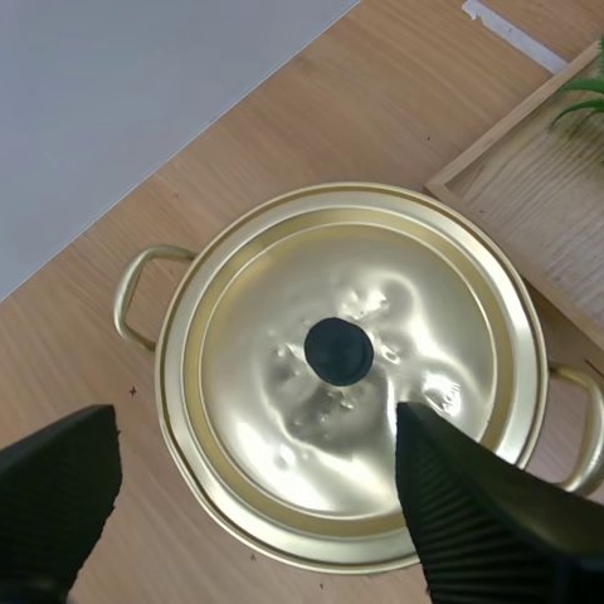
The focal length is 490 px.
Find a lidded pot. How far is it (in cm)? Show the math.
Location: (276, 316)
Edges: (169, 450), (532, 304)
Apparent size = √((532 − 169)² + (450 − 304)²) = 391 px
Actual size ≈ 16.9 cm
Distance from the camera = focal length × actual size ÷ apparent size = 490 × 16.9 ÷ 391 = 21.2 cm
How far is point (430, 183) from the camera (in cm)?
28.3
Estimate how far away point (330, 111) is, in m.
0.335
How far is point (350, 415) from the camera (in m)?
0.206
